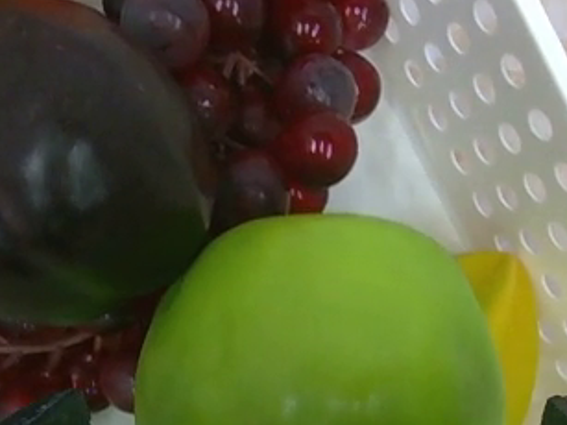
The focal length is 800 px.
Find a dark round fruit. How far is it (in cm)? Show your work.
Pixel: (314, 146)
Edge pixels: (282, 168), (353, 133)
Span in the image = √((353 - 282)² + (168 - 133)²) = 79 px
Real span ≈ 2.0 cm
Distance from the camera = focal length × real span / span in the image = 800 × 2.0 / 79 = 20.3 cm
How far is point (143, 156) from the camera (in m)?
0.144
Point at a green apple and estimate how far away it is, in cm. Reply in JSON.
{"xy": [320, 374], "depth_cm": 14.2}
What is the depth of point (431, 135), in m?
0.249
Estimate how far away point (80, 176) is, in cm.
13.7
